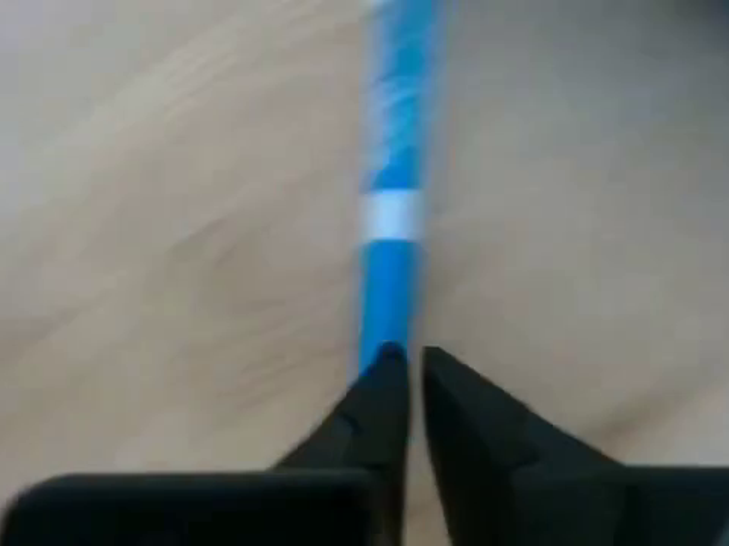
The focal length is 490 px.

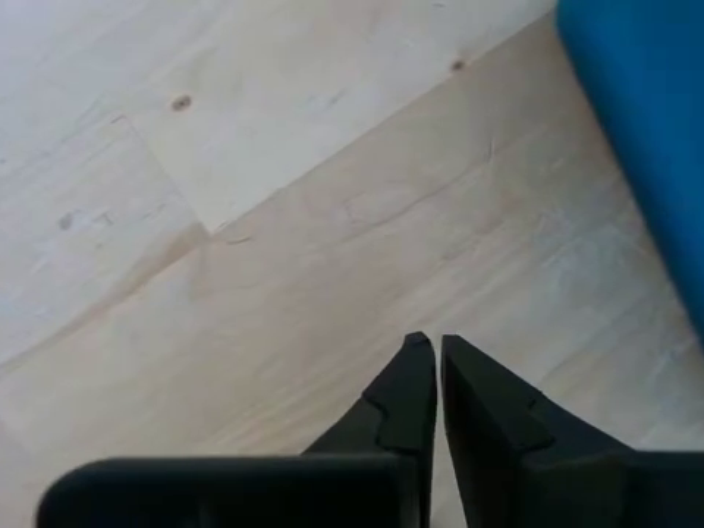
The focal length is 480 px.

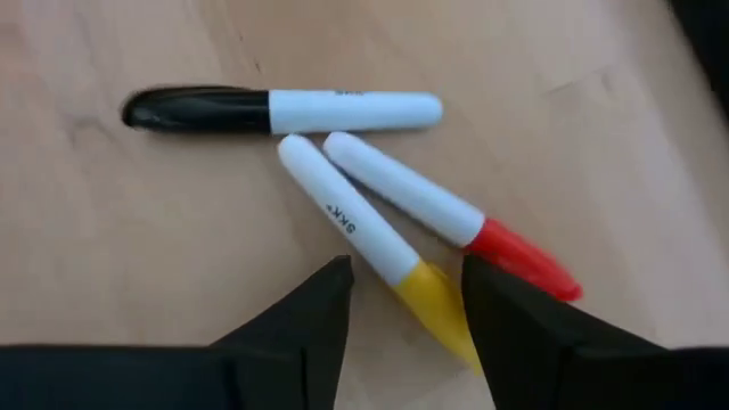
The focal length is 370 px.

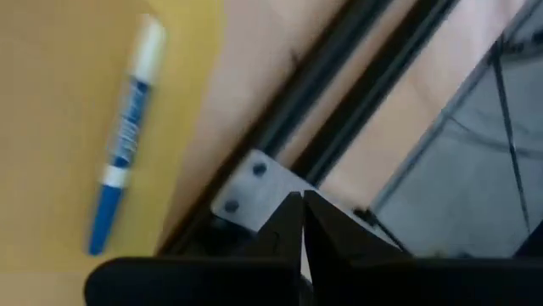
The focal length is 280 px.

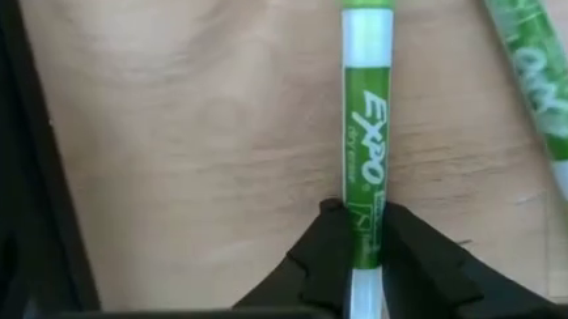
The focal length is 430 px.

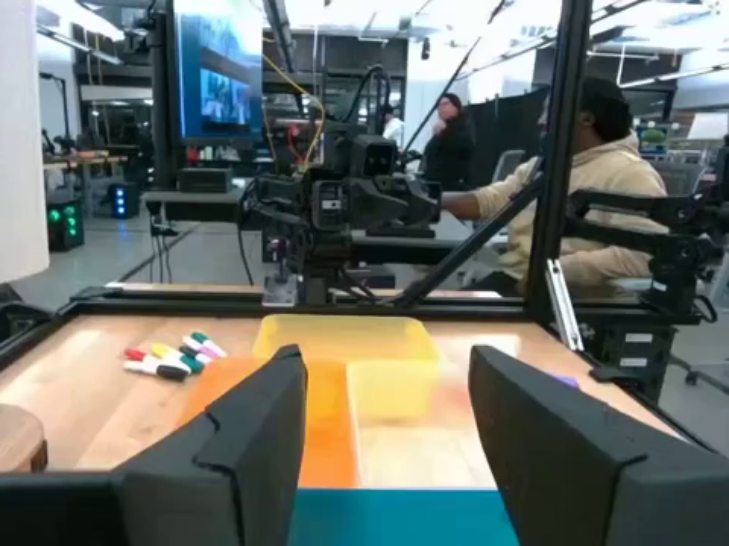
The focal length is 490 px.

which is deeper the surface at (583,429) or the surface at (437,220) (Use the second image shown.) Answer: The surface at (437,220)
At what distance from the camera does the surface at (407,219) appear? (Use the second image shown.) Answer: About 14.8 cm
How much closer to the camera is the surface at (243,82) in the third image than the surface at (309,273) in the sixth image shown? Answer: 65.7 cm
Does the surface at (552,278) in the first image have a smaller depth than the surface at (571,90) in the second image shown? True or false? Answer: True
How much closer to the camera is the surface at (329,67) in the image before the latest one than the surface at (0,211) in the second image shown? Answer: 4.2 cm
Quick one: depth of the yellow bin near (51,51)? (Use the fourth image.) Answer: About 12.8 cm
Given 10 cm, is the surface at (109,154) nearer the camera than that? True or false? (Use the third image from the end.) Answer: False
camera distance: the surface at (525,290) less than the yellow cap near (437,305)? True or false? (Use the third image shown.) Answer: True
